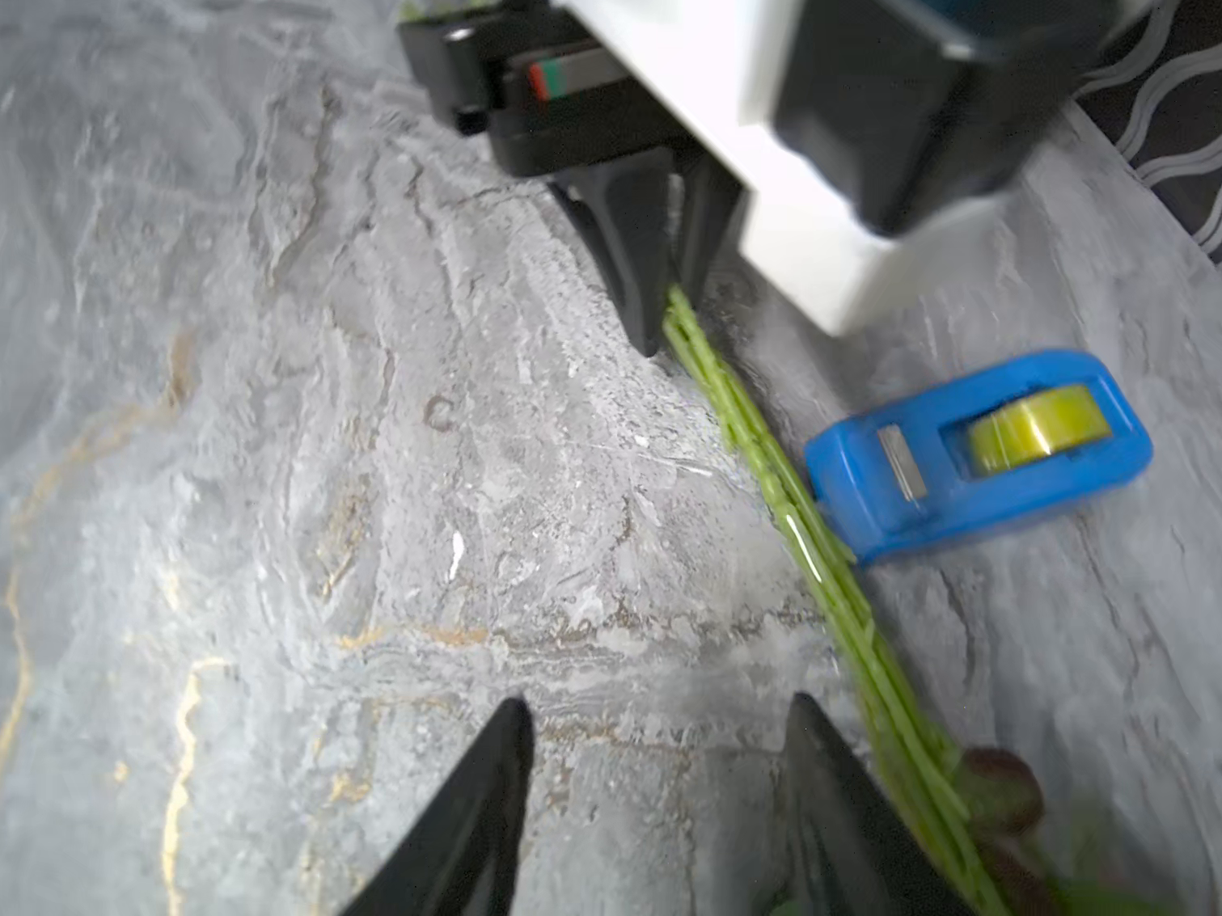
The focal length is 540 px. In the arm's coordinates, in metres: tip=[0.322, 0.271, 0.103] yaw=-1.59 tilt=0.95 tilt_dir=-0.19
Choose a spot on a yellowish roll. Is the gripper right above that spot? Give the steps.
Yellowish roll: at (1047, 422)
Where the gripper would land: (596, 722)
Gap right in the image ≈ 0.144 m
Gap up in the image ≈ 0.088 m
Image right, in the arm's axes = (cos(yaw), sin(yaw)) = (cos(-1.59), sin(-1.59)) = (-0.019, -1.000)
Image up, in the arm's axes = (-sin(yaw), cos(yaw)) = (1.000, -0.019)
Move = gap right · image right + gap up · image up = 0.144 · (-0.019, -1.000) + 0.088 · (1.000, -0.019) = (0.085, -0.146) m
Goal = tip + move = (0.322, 0.271) + (0.085, -0.146) = (0.407, 0.125) m
Distance to move = √(0.085² + (-0.146)²) = 0.169 m
Lined up (within 0.02 m)? 0.169 ≥ 0.02, so no
